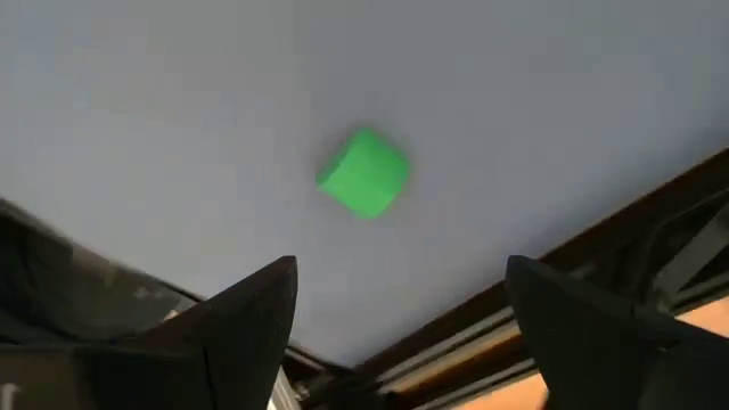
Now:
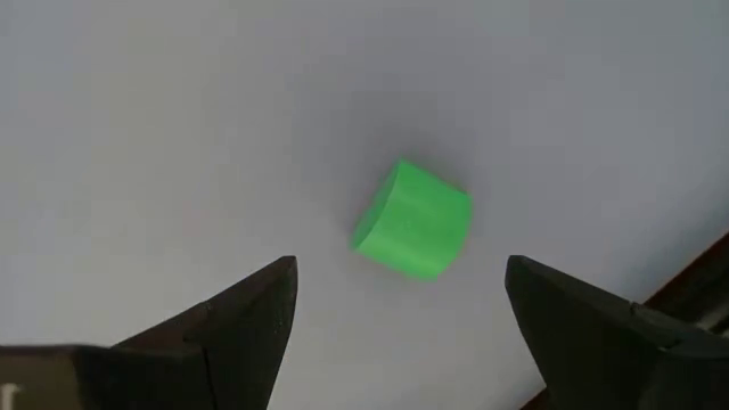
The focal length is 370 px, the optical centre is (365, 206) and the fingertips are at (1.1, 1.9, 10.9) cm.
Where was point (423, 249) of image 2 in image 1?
[366, 198]
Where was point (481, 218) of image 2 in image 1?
[415, 178]
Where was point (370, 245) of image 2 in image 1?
[328, 188]
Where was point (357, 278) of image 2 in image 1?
[316, 209]
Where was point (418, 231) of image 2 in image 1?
[365, 185]
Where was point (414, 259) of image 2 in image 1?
[358, 204]
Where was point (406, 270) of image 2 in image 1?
[351, 211]
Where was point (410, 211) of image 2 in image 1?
[361, 169]
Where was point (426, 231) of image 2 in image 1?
[371, 185]
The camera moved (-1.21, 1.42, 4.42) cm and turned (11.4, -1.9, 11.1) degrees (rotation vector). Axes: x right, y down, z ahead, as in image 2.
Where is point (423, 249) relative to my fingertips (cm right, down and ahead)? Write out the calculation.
Match in image 1: (366, 198)
Lens distortion: small
With the camera's turn undone = (366, 198) rotated by (-11.4, 1.9, -11.1) degrees = (384, 271)
Parallax in x = 384 - 423 = -39 px
Pixels from centre = 384 - 365 = 19 px
Depth = (focal length × move right - pixels from centre × move ahead) / parallax = (370 × (-1.21) - 19 × 4.42) / (-39) = (-447.7 - 83.98) / (-39) = -531.68 / (-39) = 13.6 cm
Right of the camera = (x - centre x) × depth / focal length = (423 - 365) × 13.6 / 370 = 2.1 cm
Down from the camera = (y - centre y) × depth / focal length = (249 - 206) × 13.6 / 370 = 1.6 cm
From the fingertips = (right, down, depth) - fingertips = (2.1, 1.6, 13.6) - (1.1, 1.9, 10.9) = (1.0, -0.3, 2.7) cm
Between the fingers? no
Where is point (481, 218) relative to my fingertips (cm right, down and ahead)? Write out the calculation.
Match in image 1: (415, 178)
Lens distortion: small
With the camera's turn undone = (415, 178) rotated by (-11.4, 1.9, -11.1) degrees = (428, 241)
Parallax in x = 428 - 481 = -53 px
Pixels from centre = 428 - 365 = 63 px
Depth = (focal length × move right - pixels from centre × move ahead) / parallax = (370 × (-1.21) - 63 × 4.42) / (-53) = (-447.7 - 278.46) / (-53) = -726.16 / (-53) = 13.7 cm
Right of the camera = (x - centre x) × depth / focal length = (481 - 365) × 13.7 / 370 = 4.3 cm
Down from the camera = (y - centre y) × depth / focal length = (218 - 206) × 13.7 / 370 = 0.4 cm
From the fingertips = (right, down, depth) - fingertips = (4.3, 0.4, 13.7) - (1.1, 1.9, 10.9) = (3.2, -1.5, 2.8) cm
Between the fingers? no
